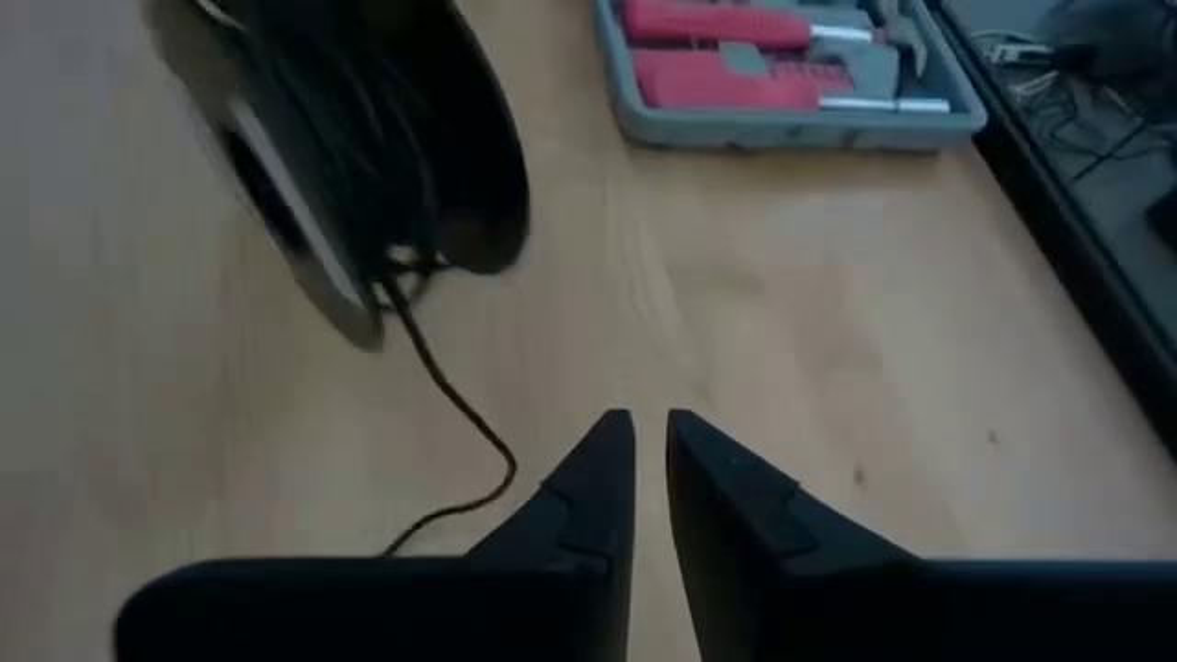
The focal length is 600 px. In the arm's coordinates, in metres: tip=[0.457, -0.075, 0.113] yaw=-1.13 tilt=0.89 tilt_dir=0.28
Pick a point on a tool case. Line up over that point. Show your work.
Tool case: at (765, 81)
Where the gripper would land: (559, 543)
Error right in the image ≈ 0.088 m
Error up in the image ≈ 0.210 m
Image right, in the arm's axes = (cos(yaw), sin(yaw)) = (cos(-1.13), sin(-1.13)) = (0.427, -0.904)
Image up, in the arm's axes = (-sin(yaw), cos(yaw)) = (0.904, 0.427)
Move = error right * image right + error up * image up = 0.088 * (0.427, -0.904) + 0.210 * (0.904, 0.427) = (0.227, 0.010) m
New position = tip + move = (0.457, -0.075) + (0.227, 0.010) = (0.684, -0.065) m
Length of the move = sqrt(0.227^2 + 0.010^2) = 0.227 m
Lined up before moving (within 0.02 m)? 0.227 >= 0.02, so no
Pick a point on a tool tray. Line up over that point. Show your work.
Tool tray: at (696, 129)
Where the gripper would land: (559, 543)
Error right in the image ≈ 0.054 m
Error up in the image ≈ 0.180 m
Image right, in the arm's axes = (cos(yaw), sin(yaw)) = (cos(-1.13), sin(-1.13)) = (0.427, -0.904)
Image up, in the arm's axes = (-sin(yaw), cos(yaw)) = (0.904, 0.427)
Move = error right * image right + error up * image up = 0.054 * (0.427, -0.904) + 0.180 * (0.904, 0.427) = (0.186, 0.028) m
New position = tip + move = (0.457, -0.075) + (0.186, 0.028) = (0.643, -0.047) m
Length of the move = sqrt(0.186^2 + 0.028^2) = 0.188 m
Lined up before moving (within 0.02 m)? 0.188 >= 0.02, so no
